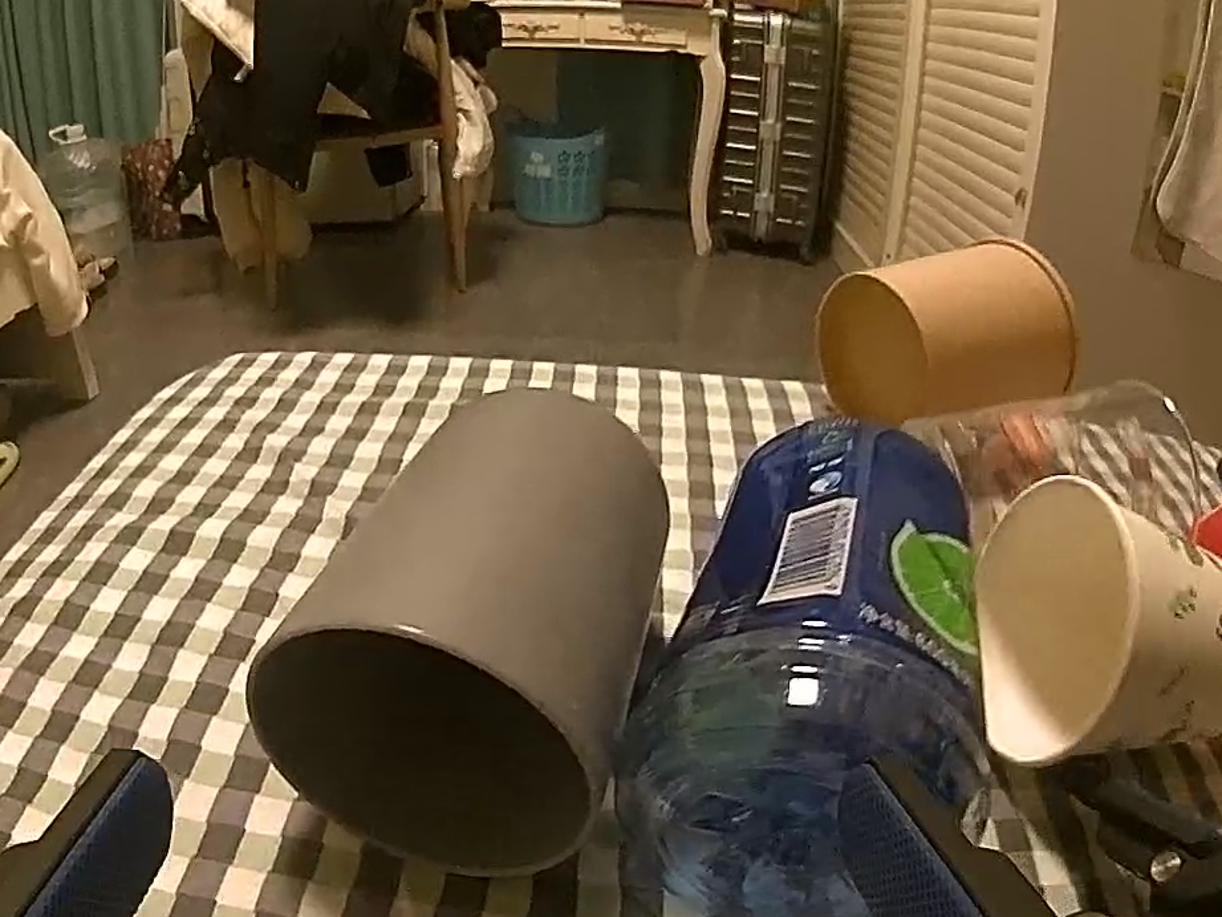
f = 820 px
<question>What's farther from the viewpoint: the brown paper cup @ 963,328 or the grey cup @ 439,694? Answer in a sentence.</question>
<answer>It would be the brown paper cup.</answer>
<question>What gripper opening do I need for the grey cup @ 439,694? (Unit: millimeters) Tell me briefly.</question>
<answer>Maybe 63 millimetres.</answer>
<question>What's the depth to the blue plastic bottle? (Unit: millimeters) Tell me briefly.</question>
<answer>Roughly 125 millimetres from the viewpoint.</answer>
